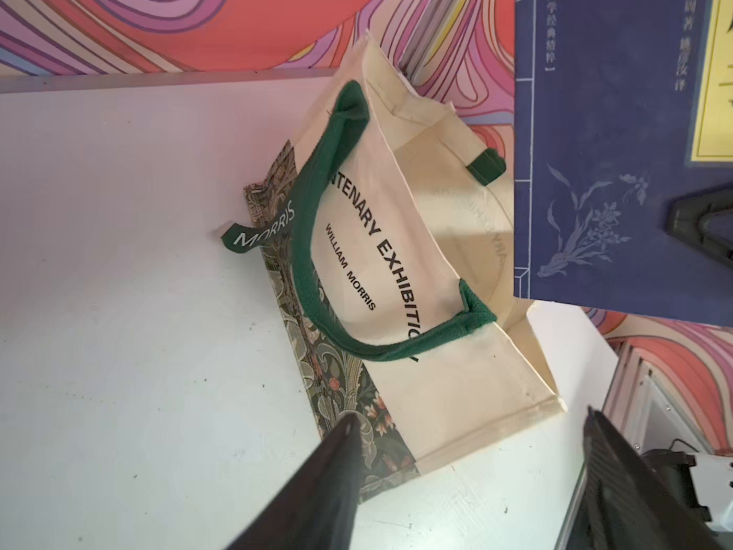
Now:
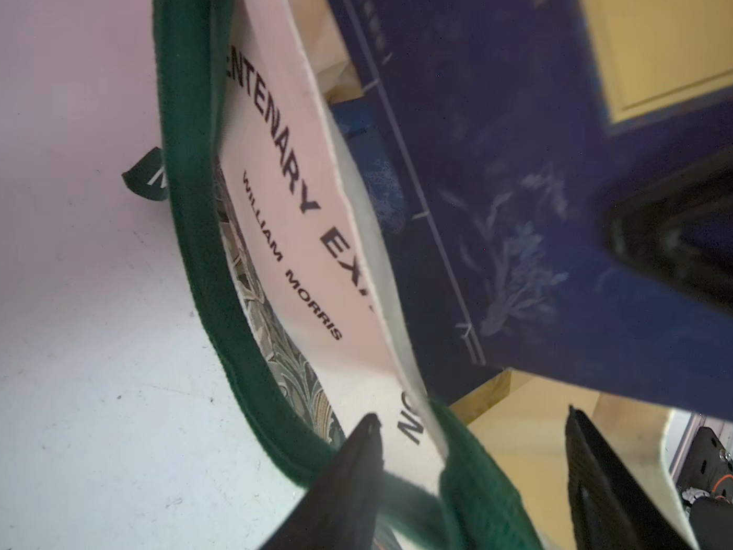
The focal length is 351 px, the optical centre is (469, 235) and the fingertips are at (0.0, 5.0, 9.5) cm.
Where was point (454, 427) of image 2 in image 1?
[466, 289]
